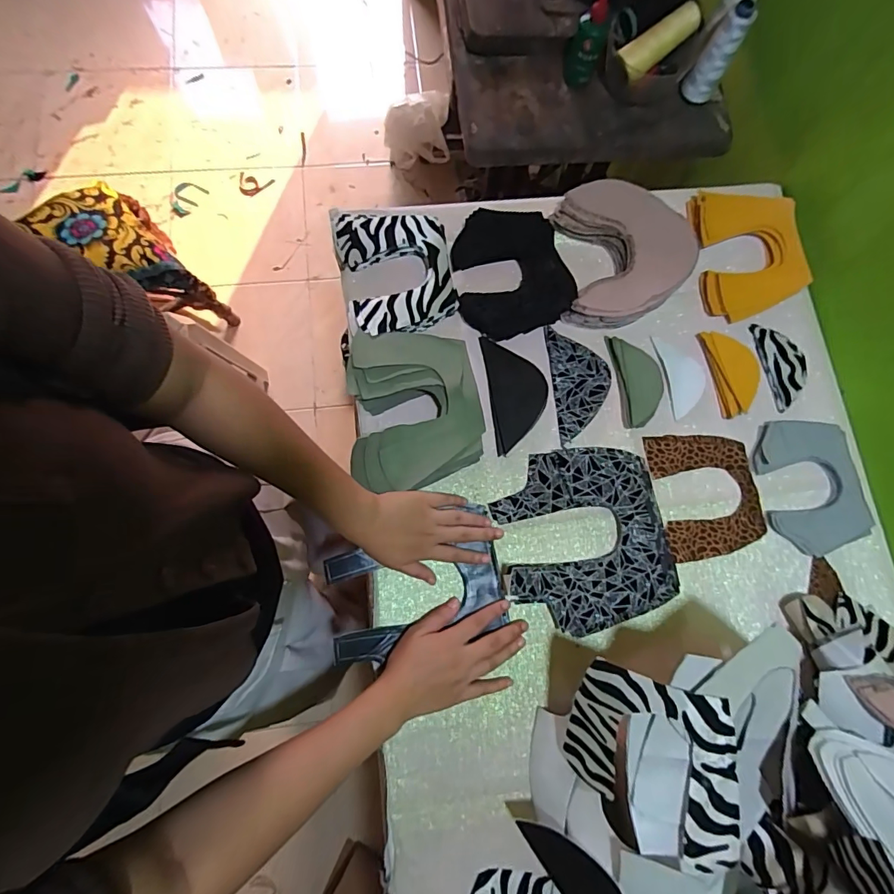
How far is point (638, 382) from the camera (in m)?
0.56
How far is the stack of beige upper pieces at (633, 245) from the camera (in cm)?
58.7
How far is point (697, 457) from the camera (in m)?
0.55
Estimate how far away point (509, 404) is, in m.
0.56
